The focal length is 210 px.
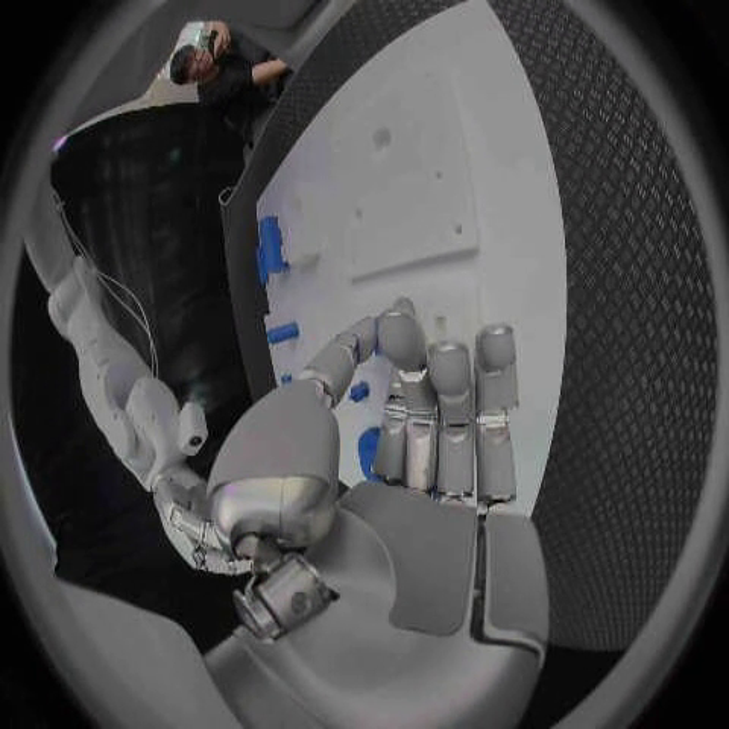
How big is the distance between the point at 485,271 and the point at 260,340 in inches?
16.69

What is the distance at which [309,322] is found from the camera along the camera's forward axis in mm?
241

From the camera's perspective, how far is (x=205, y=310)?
506mm

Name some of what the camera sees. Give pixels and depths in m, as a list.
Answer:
- small blue peg [360, 391]: 0.198 m

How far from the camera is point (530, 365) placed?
10.2 centimetres

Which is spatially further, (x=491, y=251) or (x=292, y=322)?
(x=292, y=322)

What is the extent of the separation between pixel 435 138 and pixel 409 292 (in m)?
0.088

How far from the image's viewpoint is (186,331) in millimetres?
482

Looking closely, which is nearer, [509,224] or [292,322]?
[509,224]

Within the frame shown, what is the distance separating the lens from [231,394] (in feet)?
2.013

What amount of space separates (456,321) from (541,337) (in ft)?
0.175

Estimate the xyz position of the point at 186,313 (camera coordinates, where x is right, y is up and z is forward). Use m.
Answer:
(-0.541, 0.123, 0.472)

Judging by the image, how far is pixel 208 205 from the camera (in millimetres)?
464

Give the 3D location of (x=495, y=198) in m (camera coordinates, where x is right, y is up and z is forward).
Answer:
(0.075, 0.078, 0.093)

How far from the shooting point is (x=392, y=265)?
0.143 meters

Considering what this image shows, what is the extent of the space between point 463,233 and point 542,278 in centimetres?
5.1

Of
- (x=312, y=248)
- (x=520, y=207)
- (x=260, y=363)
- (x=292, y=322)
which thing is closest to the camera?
(x=520, y=207)

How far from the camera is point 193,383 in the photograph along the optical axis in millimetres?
541
